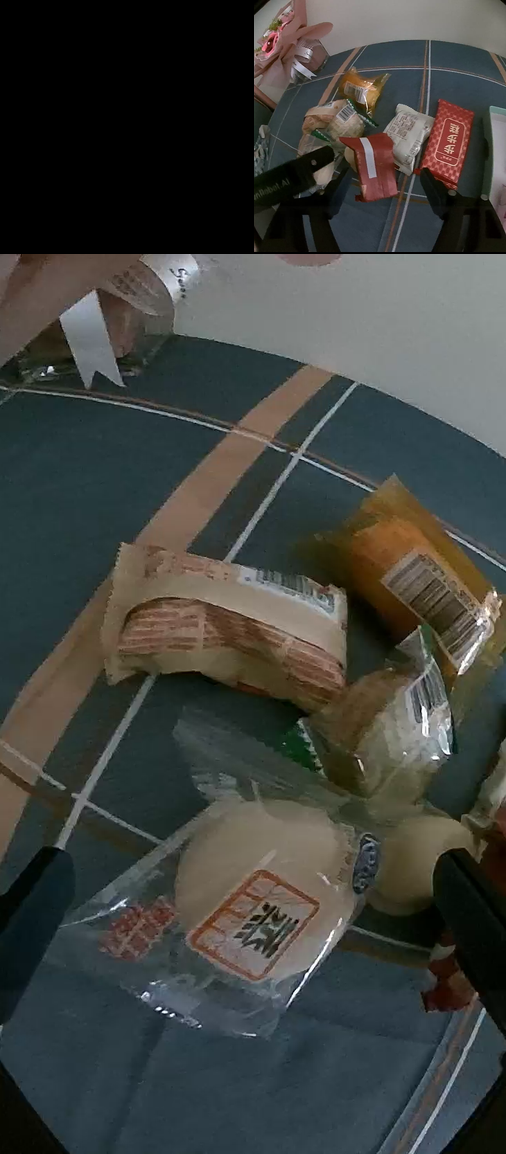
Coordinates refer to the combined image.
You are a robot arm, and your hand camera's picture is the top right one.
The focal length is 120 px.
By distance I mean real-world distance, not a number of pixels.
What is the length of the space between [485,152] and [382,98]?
185mm

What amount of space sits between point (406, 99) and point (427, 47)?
195 millimetres

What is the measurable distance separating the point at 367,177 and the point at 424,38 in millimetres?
378

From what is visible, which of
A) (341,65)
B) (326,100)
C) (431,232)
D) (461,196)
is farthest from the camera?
(341,65)

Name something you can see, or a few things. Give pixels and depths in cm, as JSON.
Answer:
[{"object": "dark red packet", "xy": [376, 164], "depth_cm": 11.3}]

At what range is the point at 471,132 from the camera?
13.1cm

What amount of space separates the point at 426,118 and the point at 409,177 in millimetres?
85

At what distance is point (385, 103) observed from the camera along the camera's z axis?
196mm

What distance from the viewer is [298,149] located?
0.730 feet

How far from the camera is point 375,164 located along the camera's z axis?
11.2 centimetres

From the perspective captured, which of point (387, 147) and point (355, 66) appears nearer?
point (387, 147)

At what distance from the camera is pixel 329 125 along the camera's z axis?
0.160 meters

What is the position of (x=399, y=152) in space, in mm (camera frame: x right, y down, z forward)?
(23, 31, 138)

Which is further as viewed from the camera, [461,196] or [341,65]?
[341,65]

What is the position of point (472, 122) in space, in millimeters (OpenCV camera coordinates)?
(135, -9, 135)

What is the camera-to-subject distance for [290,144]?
24.2cm

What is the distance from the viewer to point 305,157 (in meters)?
0.084

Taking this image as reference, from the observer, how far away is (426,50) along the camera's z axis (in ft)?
0.788
